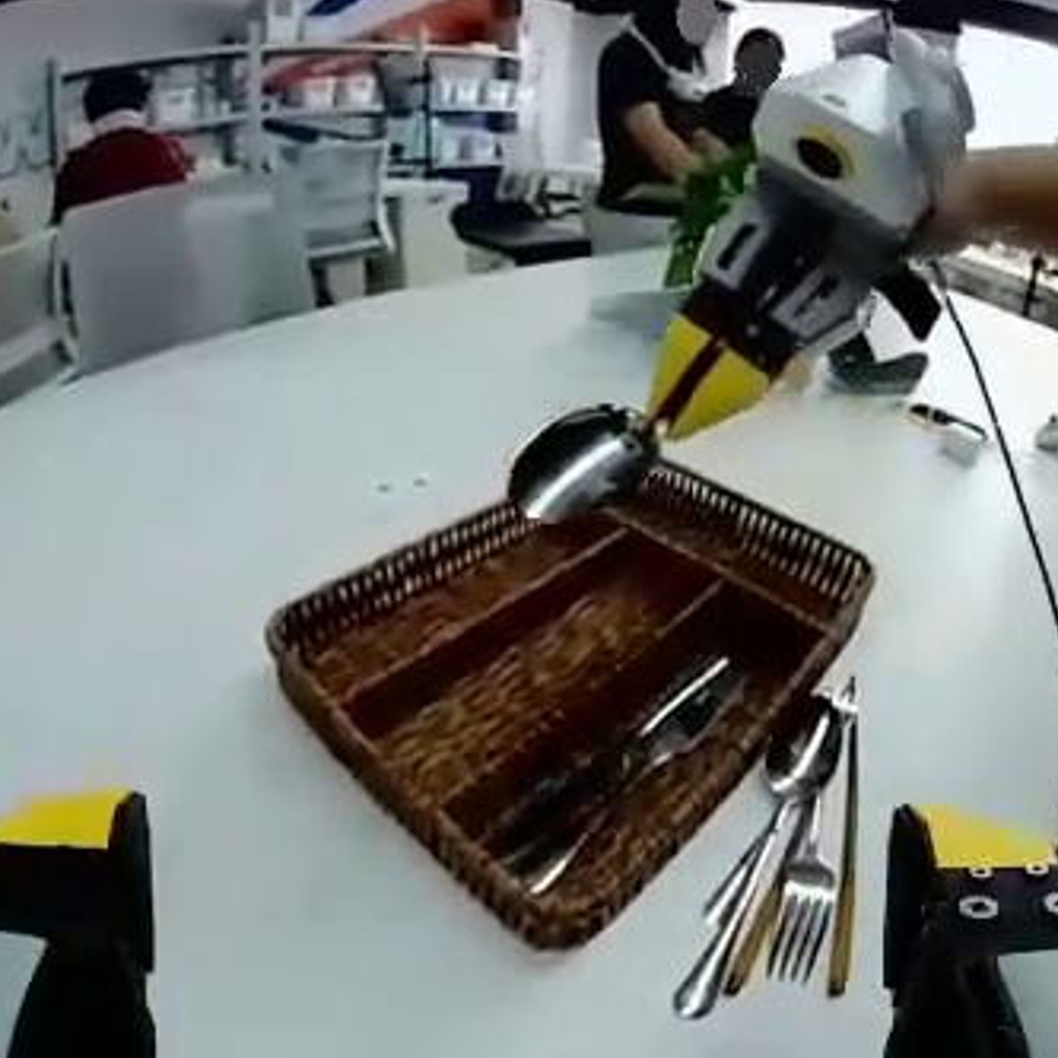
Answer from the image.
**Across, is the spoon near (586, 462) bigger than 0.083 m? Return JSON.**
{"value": false}

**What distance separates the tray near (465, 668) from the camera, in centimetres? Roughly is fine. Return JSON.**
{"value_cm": 40}

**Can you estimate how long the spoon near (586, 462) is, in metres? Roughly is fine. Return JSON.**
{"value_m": 0.06}

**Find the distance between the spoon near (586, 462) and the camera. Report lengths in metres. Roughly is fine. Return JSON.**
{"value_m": 0.25}

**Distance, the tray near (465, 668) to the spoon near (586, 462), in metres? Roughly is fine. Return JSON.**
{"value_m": 0.20}

